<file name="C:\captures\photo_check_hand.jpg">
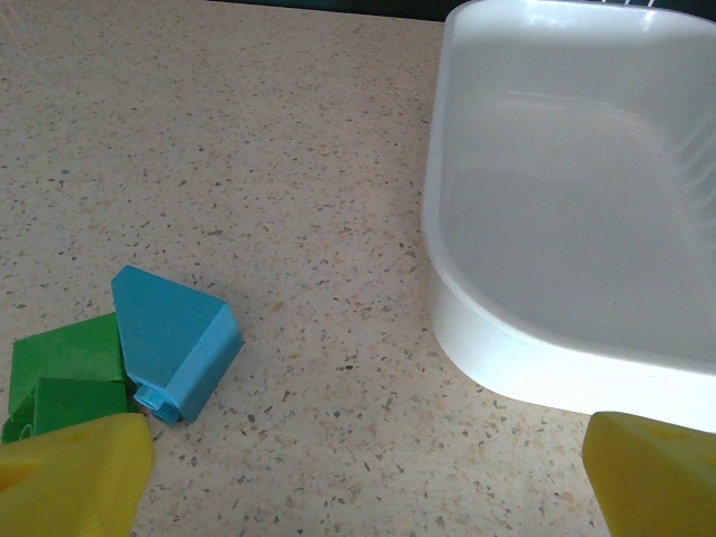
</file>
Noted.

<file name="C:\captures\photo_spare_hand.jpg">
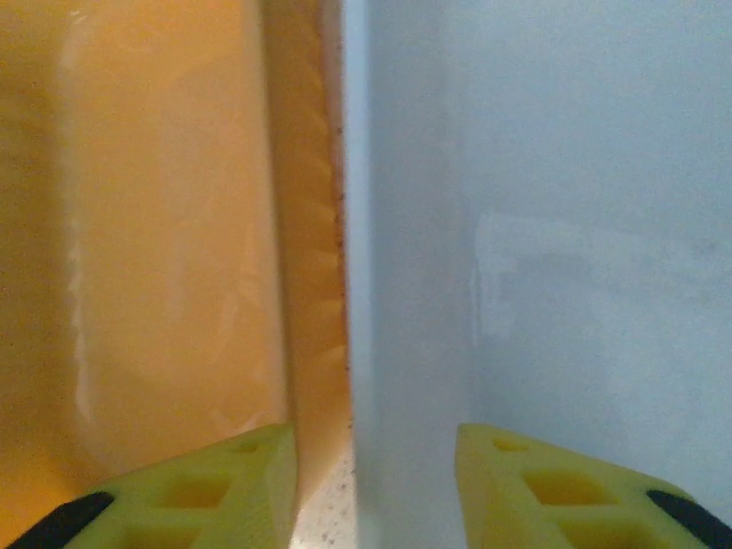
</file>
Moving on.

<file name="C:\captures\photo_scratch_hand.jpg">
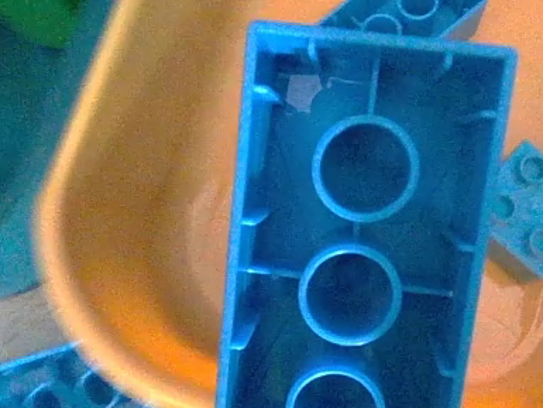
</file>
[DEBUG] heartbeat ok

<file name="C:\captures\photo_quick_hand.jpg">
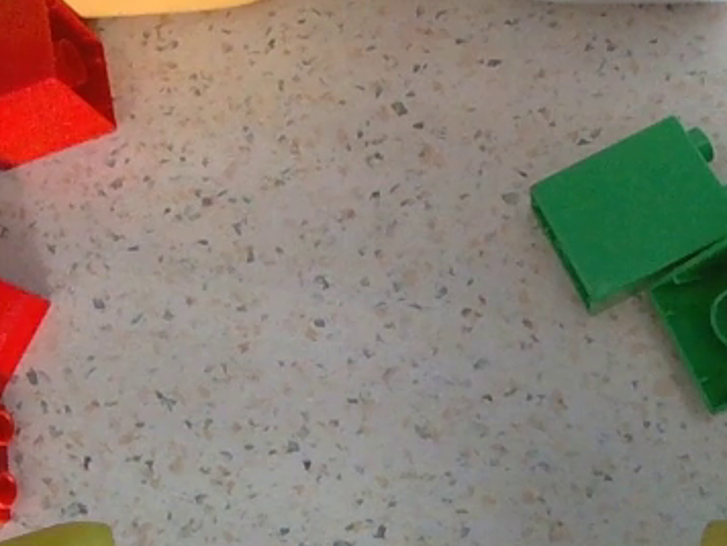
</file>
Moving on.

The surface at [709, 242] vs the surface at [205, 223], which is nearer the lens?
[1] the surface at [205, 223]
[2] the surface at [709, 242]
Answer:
[2]
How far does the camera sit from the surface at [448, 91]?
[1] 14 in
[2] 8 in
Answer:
[2]
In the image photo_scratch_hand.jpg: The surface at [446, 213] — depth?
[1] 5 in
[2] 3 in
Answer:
[2]
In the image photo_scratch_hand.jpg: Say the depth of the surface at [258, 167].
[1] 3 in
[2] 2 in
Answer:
[1]
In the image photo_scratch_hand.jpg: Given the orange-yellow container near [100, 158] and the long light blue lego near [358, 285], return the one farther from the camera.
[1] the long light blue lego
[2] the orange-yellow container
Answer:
[2]
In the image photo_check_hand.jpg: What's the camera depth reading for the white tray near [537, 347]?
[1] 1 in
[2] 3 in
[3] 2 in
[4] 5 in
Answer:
[4]
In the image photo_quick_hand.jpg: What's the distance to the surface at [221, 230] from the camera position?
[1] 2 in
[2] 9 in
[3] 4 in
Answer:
[2]
